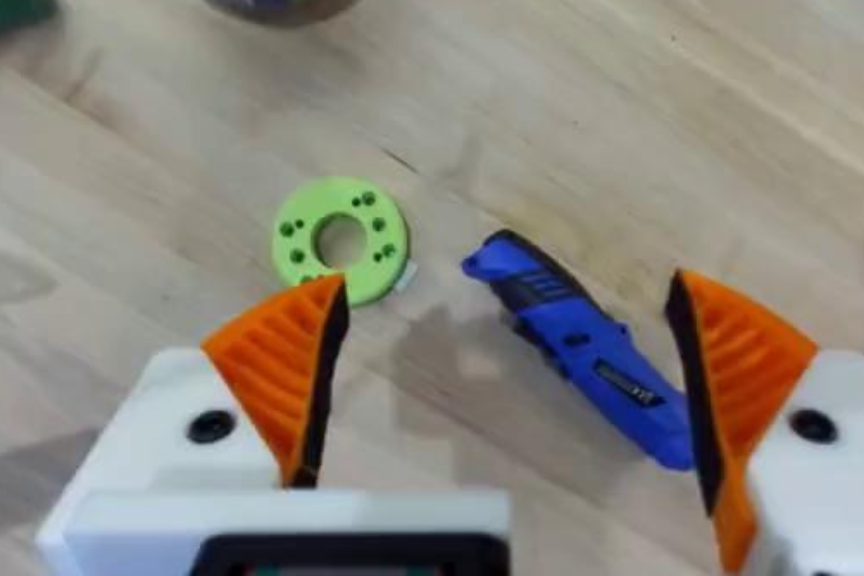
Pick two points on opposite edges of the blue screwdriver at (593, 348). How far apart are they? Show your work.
True size ≈ 5.3 cm
Opposite edges: (565, 378), (620, 320)
Apparent size = √((620 - 565)² + (378 - 320)²) = 80 px
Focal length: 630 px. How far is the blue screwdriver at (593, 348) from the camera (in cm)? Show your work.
Distance from the camera = focal length × true size / apparent size = 630 × 5.3 / 80 = 41.7 cm
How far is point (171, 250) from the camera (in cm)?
43.1
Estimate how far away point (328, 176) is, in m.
0.447
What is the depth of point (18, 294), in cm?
41.9
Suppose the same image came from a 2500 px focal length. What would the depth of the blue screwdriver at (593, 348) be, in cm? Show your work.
Distance from the camera = focal length × true size / apparent size = 2500 × 5.3 / 80 = 165.6 cm
